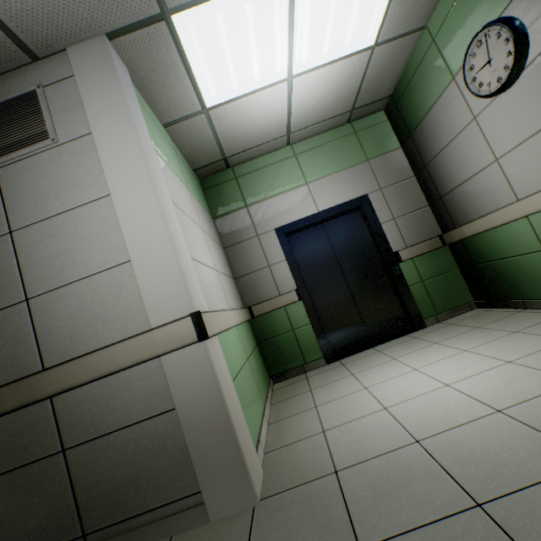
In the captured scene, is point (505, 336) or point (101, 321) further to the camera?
point (505, 336)

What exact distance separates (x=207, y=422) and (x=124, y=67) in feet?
8.99

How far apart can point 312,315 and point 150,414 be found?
2.63m

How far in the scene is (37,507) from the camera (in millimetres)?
1618

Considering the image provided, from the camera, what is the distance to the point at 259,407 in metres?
2.56

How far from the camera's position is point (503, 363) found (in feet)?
6.75

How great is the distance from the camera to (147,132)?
7.03 feet

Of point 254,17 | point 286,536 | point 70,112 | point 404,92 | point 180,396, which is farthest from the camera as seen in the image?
point 404,92

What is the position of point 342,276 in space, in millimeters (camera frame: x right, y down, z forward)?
(1092, 96, 4086)

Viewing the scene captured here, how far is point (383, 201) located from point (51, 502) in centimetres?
459

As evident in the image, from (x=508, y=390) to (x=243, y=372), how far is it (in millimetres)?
1908

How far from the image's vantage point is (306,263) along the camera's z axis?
4141mm

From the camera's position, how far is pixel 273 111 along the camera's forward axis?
3.39 meters

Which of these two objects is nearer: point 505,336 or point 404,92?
point 505,336

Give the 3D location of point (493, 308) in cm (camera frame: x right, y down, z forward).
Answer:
(290, 49, 352)

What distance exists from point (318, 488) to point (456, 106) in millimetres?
3799

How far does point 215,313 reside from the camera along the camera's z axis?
2051 millimetres

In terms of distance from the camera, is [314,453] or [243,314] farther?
[243,314]

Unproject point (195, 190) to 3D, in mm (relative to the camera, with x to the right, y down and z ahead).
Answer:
(-983, -1049, 3553)

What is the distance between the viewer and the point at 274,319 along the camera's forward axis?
13.0ft

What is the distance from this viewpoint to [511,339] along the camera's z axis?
242cm

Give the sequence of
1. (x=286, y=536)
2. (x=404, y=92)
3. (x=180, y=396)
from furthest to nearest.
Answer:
(x=404, y=92) > (x=180, y=396) > (x=286, y=536)

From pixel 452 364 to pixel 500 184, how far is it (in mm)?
1949
